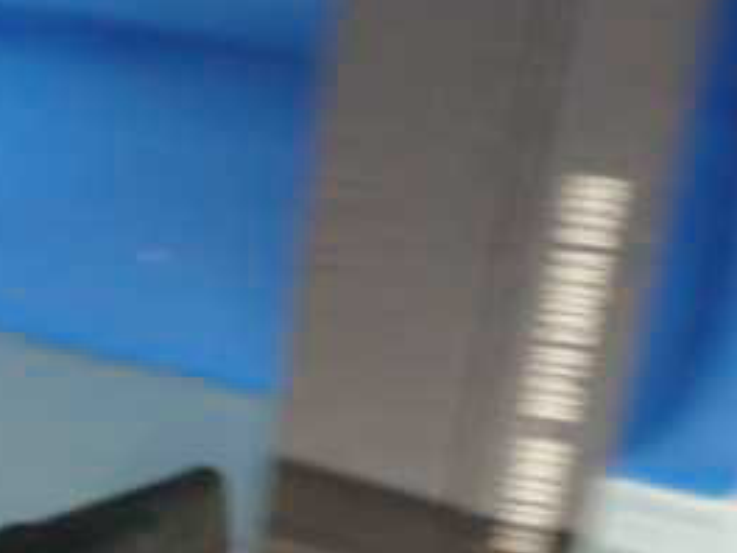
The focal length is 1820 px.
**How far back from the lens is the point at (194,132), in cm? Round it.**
36

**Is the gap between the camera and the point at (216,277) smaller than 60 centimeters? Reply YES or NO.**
YES

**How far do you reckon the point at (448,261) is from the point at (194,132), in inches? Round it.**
4

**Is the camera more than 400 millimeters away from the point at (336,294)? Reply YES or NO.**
NO

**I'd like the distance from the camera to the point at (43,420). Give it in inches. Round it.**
16

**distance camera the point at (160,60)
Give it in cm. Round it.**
36

